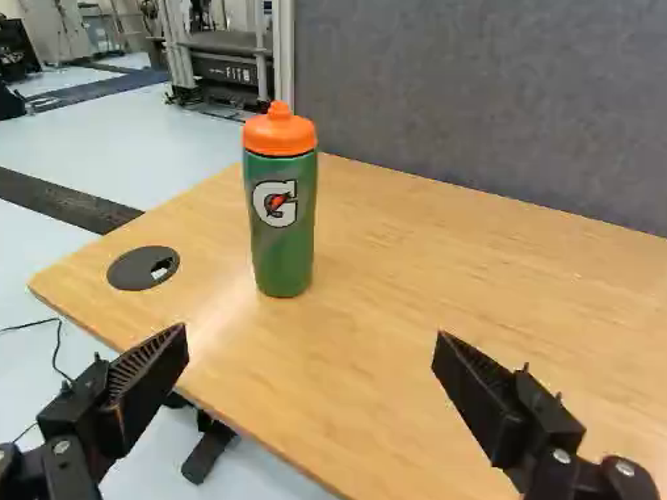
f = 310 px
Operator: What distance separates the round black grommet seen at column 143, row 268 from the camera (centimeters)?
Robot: 43.3 centimeters
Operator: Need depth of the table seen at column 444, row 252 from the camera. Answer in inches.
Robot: 18.9 inches
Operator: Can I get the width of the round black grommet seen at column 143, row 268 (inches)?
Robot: 3.7 inches
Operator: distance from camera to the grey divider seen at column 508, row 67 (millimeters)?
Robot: 525 millimeters
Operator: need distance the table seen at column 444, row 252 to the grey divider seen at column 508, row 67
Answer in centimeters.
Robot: 34.7 centimeters
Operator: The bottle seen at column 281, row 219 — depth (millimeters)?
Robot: 318 millimeters
